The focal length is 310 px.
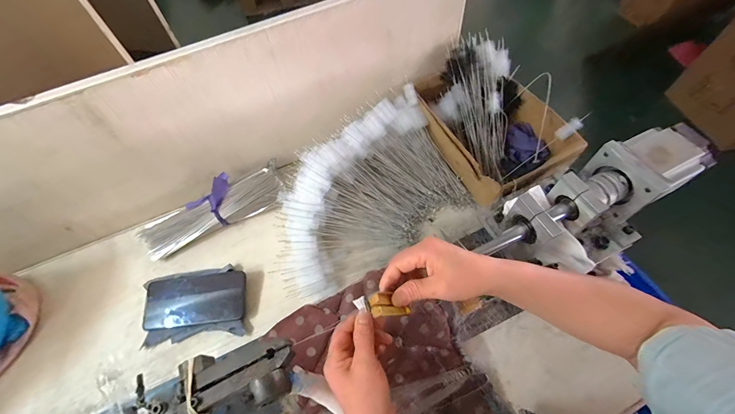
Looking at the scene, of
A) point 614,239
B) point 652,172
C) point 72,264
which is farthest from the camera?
point 72,264

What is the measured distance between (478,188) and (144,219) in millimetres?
623

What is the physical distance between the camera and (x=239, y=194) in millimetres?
558

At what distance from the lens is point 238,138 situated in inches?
21.51

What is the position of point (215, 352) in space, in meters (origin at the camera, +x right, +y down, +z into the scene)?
(-0.236, 0.225, 0.480)

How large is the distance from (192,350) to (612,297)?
0.572 m

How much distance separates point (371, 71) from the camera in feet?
1.845

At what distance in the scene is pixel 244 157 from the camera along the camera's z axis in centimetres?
57.5

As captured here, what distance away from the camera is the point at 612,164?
40.6cm

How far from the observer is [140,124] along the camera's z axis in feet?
1.511

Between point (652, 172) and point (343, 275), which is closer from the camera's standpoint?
point (652, 172)

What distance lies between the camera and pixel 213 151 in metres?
0.543

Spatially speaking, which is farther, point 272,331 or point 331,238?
point 331,238

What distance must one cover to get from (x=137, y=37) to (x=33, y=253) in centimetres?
196.9

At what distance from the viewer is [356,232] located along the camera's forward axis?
1.767ft

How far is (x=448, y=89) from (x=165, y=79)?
48.5 cm

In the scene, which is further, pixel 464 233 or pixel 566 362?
pixel 464 233

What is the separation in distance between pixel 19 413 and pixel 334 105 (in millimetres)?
669

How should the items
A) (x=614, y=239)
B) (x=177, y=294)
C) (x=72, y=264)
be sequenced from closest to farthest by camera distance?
(x=614, y=239)
(x=177, y=294)
(x=72, y=264)

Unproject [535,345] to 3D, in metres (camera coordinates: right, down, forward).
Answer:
(0.248, 0.205, 0.458)

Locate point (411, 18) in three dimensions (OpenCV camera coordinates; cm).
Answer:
(7.6, -32.6, 53.7)

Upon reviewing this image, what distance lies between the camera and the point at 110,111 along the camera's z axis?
429 millimetres

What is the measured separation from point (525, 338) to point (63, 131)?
0.716 meters
